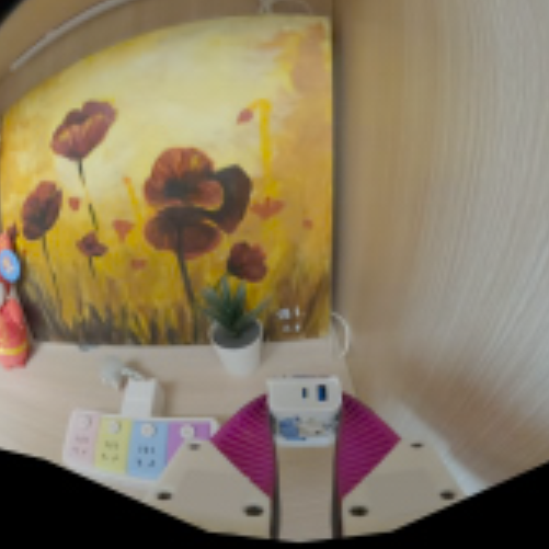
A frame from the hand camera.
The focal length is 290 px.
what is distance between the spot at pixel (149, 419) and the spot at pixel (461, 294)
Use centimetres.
Approximately 30.3 cm

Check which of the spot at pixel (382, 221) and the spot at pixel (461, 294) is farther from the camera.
The spot at pixel (382, 221)

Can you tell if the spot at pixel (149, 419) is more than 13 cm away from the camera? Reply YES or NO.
YES

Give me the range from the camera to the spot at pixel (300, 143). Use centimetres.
Approximately 29.2 cm

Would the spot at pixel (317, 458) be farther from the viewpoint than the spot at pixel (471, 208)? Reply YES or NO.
YES

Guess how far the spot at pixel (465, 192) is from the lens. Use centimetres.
Approximately 11.8 cm

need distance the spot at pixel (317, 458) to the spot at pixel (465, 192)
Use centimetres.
Approximately 27.5 cm

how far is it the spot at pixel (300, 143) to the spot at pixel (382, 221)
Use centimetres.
Approximately 13.6 cm

